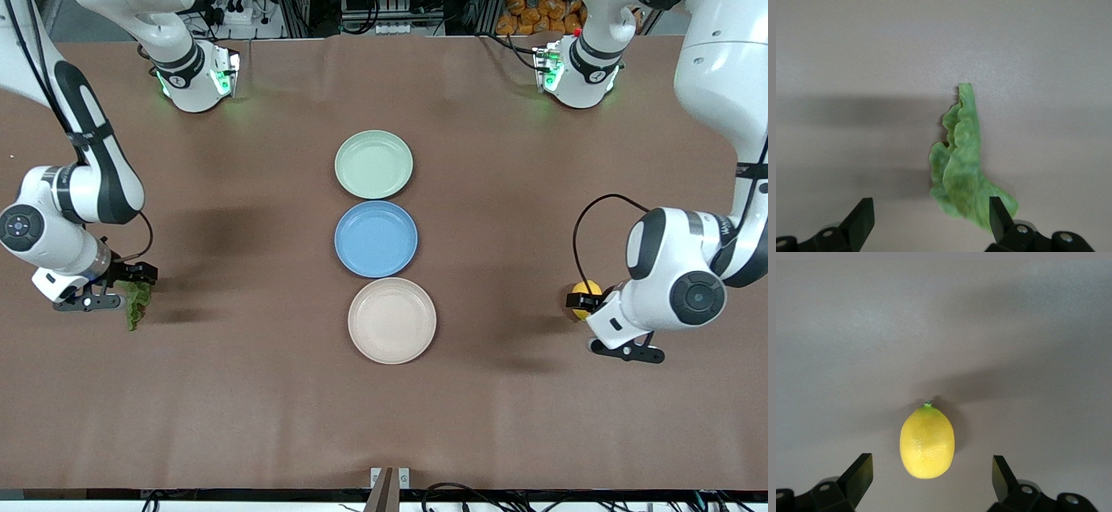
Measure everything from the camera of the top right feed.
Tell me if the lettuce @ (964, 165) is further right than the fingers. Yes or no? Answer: yes
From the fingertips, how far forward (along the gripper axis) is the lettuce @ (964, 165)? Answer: 1.1 in
